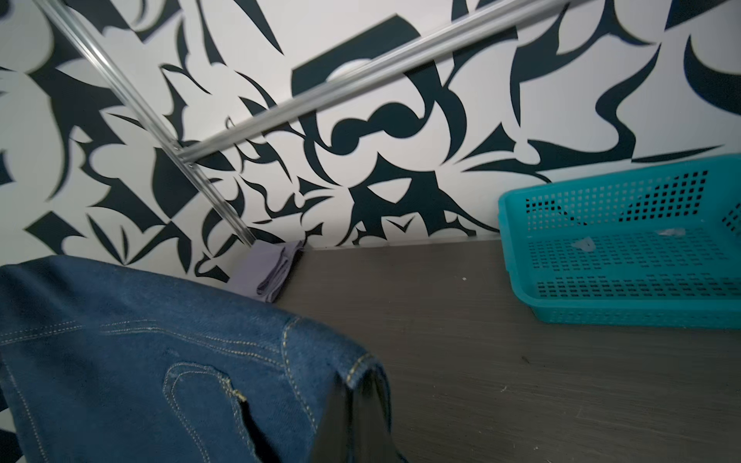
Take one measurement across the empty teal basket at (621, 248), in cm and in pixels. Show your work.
True size ≈ 25.6 cm
Edge pixels: (619, 172), (619, 325)
Apparent size = 325 - 172 = 153 px
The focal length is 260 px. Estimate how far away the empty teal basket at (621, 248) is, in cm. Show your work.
Depth = focal length × true size / apparent size = 260 × 25.6 / 153 = 43.5 cm
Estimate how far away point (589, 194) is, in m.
0.496
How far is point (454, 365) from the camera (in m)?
0.459
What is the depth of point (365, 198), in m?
0.709
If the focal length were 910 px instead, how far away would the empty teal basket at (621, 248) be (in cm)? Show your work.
Depth = focal length × true size / apparent size = 910 × 25.6 / 153 = 152.3 cm
